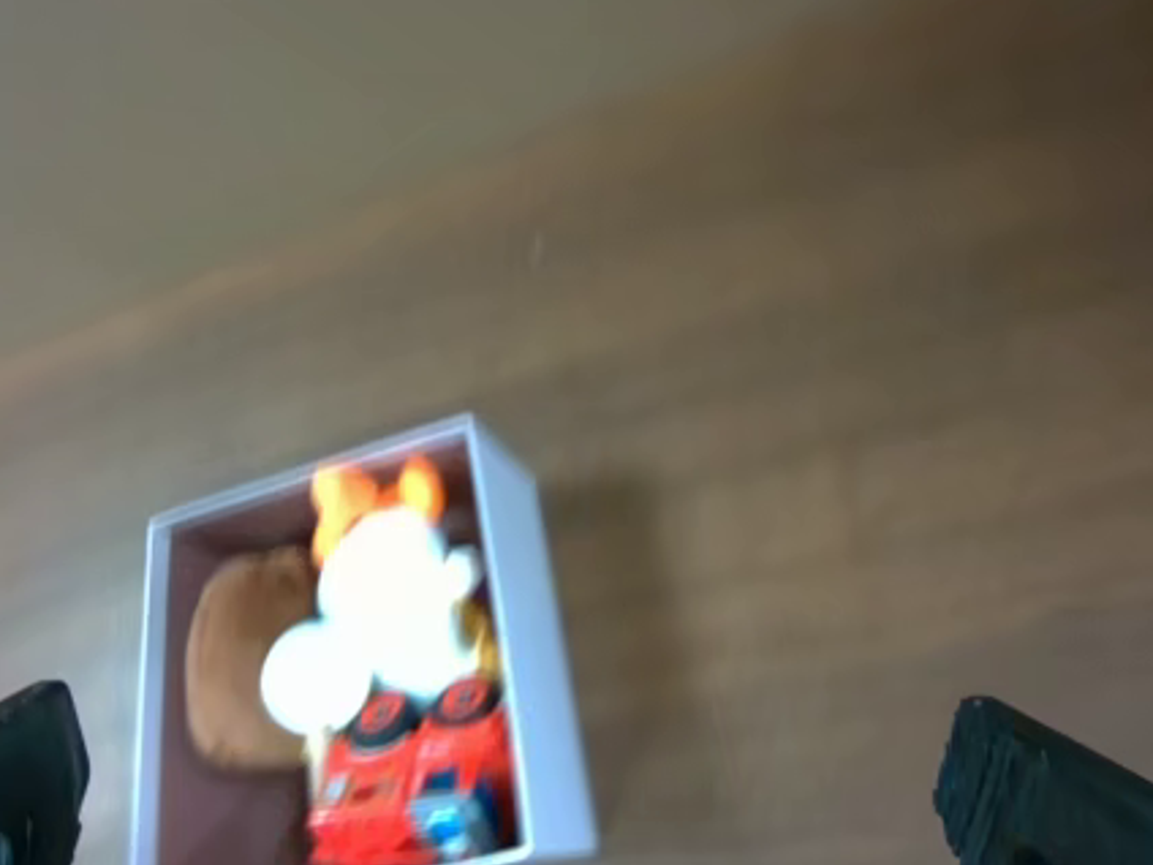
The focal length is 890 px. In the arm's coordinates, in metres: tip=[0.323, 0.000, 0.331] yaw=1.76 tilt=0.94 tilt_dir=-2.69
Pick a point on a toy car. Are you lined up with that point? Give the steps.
Toy car: pixel (411, 806)
Going straight down, the gripper lands at: (789, 818)
Gap right in the image ≈ -0.145 m
Gap up in the image ≈ 0.002 m
Image right, in the arm's axes = (cos(yaw), sin(yaw)) = (cos(1.76), sin(1.76)) = (-0.188, 0.982)
Image up, in the arm's axes = (-sin(yaw), cos(yaw)) = (-0.982, -0.188)
Move = gap right × image right + gap up × image up = -0.145 × (-0.188, 0.982) + 0.002 × (-0.982, -0.188) = (0.025, -0.143) m
Target = tip + move = (0.323, 0.000) + (0.025, -0.143) = (0.348, -0.143) m
Length of the move = √(0.025² + (-0.143)²) = 0.145 m
Lined up (within 0.02 m)? 0.145 ≥ 0.02, so no
